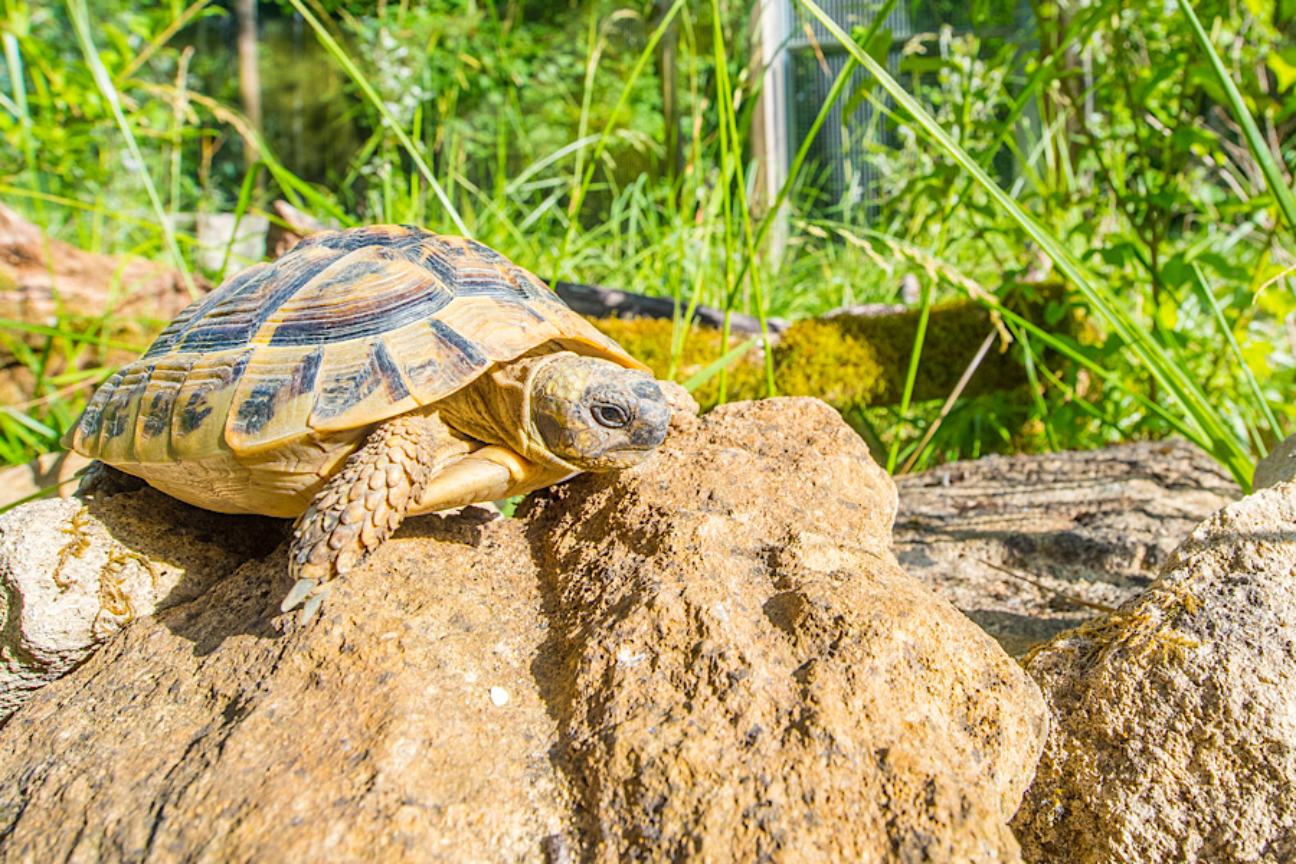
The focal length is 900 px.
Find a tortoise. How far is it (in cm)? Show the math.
Location: (372, 393)
Edge pixels: (69, 432), (674, 385)
Span in pixels = √((674 − 69)² + (432 − 385)²) = 607 px
True span ≈ 16.5 cm
Distance = focal length × true span ÷ span in pixels = 900 × 16.5 ÷ 607 = 24.5 cm
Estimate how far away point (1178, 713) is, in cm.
19.7
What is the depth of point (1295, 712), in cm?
19.0
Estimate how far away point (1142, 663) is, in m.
0.204
